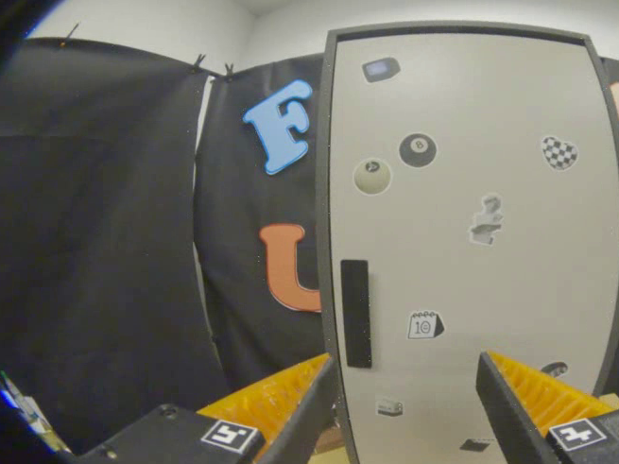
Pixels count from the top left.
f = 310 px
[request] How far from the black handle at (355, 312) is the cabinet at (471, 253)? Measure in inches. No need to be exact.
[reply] I get 6 in.
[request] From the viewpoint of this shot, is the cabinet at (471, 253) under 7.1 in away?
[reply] No.
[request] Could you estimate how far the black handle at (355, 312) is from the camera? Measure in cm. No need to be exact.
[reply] 36 cm or so.
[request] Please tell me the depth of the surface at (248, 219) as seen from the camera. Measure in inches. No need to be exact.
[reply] I'd say 42 in.
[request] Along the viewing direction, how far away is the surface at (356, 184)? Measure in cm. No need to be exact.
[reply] It's 36 cm away.
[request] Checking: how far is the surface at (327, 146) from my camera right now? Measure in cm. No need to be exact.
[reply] Approximately 37 cm.
